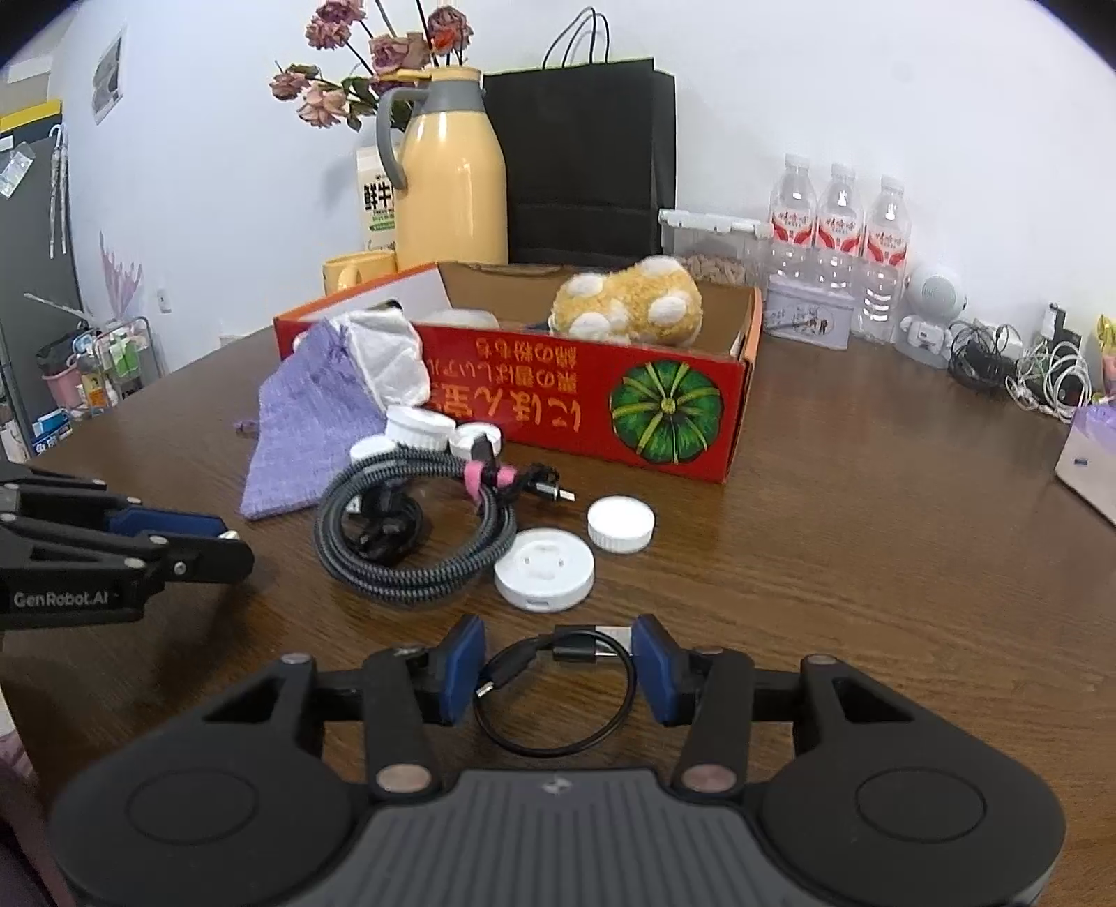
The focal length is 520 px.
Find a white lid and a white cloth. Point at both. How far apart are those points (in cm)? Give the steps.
White lid: pixel (544, 574), depth ~ 20.2 cm
White cloth: pixel (381, 341), depth ~ 28.4 cm
Difference across the image ~ 15.8 cm
Depth difference = 28.4 - 20.2 = 8.2 cm
Straight-line distance = sqrt(difference across the image**2 + depth difference**2) = sqrt(15.8**2 + 8.2**2) = 17.8 cm
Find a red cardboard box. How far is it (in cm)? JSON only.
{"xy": [653, 407], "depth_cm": 26.1}
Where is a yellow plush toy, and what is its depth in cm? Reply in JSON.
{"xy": [645, 303], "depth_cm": 31.1}
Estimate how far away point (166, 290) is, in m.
1.225
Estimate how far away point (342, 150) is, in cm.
76.7
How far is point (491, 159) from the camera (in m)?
0.499
